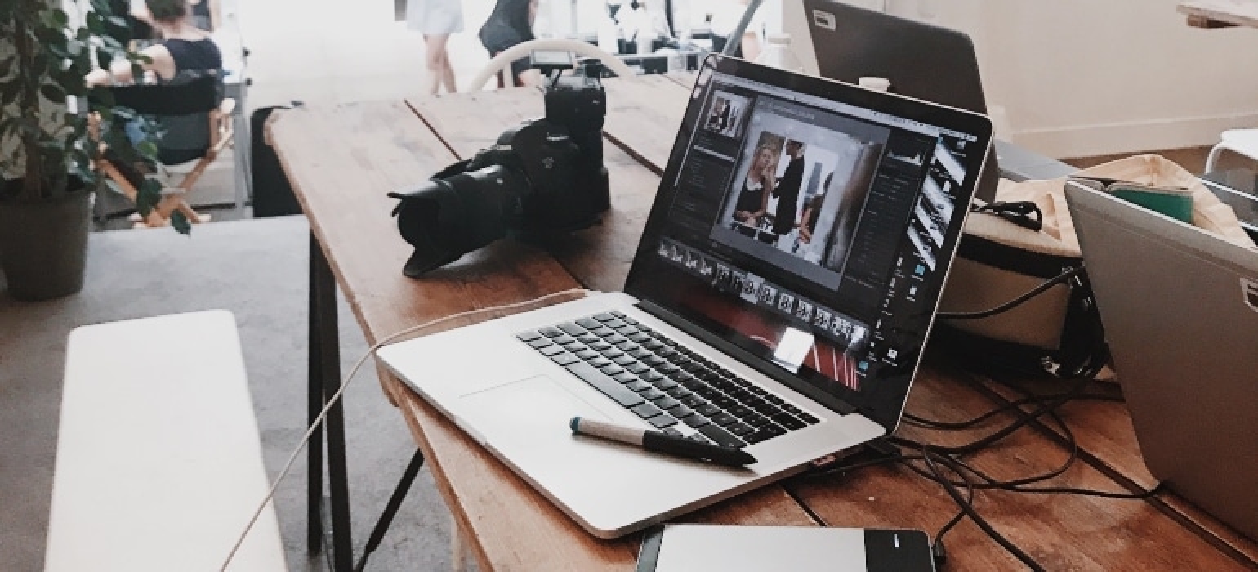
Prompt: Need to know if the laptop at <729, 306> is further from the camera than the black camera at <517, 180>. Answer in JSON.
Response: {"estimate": false}

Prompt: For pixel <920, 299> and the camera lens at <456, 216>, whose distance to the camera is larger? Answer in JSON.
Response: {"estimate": "camera lens at <456, 216>"}

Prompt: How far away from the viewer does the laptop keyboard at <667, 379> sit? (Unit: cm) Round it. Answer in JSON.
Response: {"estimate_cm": 147}

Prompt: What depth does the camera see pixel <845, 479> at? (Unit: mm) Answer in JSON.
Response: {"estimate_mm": 1354}

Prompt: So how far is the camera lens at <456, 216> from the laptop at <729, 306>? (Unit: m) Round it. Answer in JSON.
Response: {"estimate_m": 0.32}

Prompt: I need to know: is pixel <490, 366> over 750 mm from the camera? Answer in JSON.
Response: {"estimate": true}

